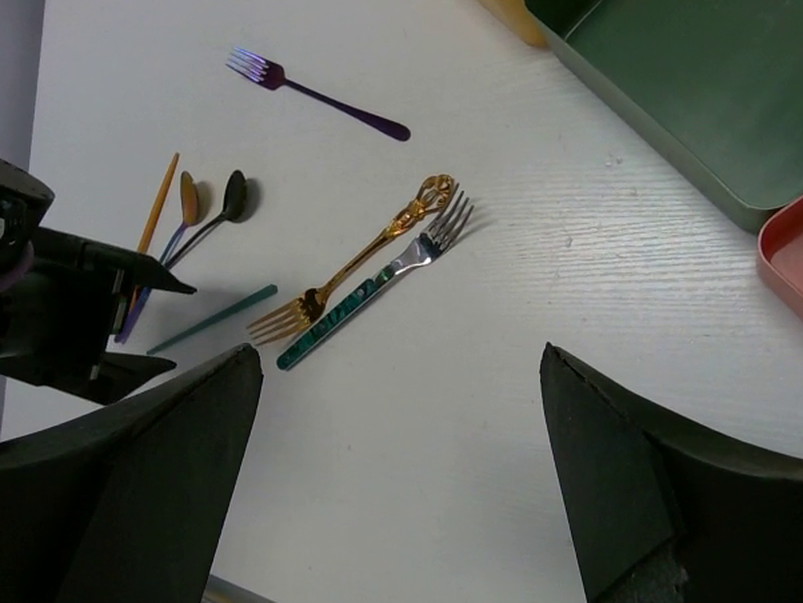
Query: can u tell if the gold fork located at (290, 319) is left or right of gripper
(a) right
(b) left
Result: (b) left
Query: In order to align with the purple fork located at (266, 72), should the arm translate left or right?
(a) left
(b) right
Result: (a) left
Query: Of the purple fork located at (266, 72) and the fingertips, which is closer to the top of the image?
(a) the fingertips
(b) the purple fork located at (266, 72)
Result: (b) the purple fork located at (266, 72)
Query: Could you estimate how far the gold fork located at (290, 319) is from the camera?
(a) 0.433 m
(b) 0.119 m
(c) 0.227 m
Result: (a) 0.433 m
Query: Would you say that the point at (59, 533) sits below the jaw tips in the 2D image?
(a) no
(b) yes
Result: (b) yes
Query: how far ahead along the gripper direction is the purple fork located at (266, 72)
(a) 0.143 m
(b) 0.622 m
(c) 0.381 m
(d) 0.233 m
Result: (c) 0.381 m
